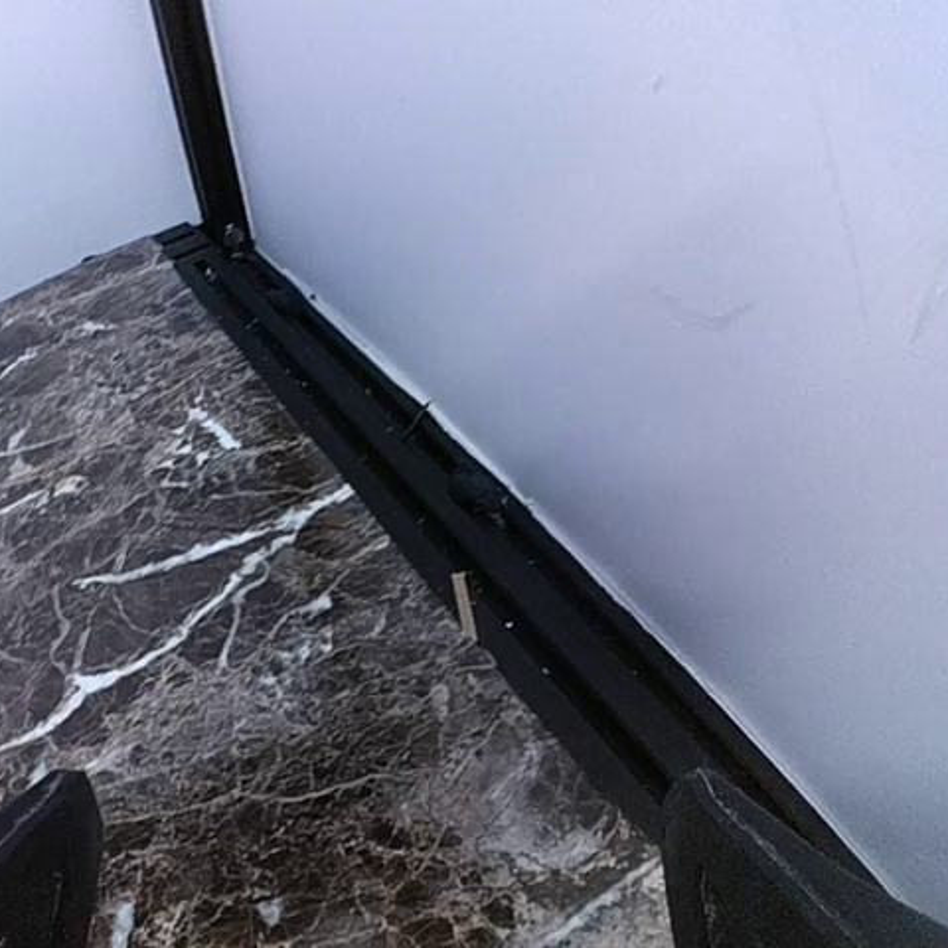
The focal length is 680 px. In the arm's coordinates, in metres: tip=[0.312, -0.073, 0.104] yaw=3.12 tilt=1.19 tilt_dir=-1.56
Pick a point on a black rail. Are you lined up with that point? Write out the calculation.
Black rail: pixel (457, 534)
Where the gripper would land, going straight down: (412, 896)
Gap right in the picture ≈ 0.021 m
Gap up in the picture ≈ 0.135 m
Picture right, in the arm's axes = (cos(yaw), sin(yaw)) = (cos(3.12), sin(3.12)) = (-1.000, 0.022)
Picture up, in the arm's axes = (-sin(yaw), cos(yaw)) = (-0.022, -1.000)
Move = gap right × picture right + gap up × picture up = 0.021 × (-1.000, 0.022) + 0.135 × (-0.022, -1.000) = (-0.024, -0.135) m
New position = tip + move = (0.312, -0.073) + (-0.024, -0.135) = (0.288, -0.208) m
Distance to move = √((-0.024)² + (-0.135)²) = 0.137 m
Lined up (within 0.02 m)? 0.137 ≥ 0.02, so no
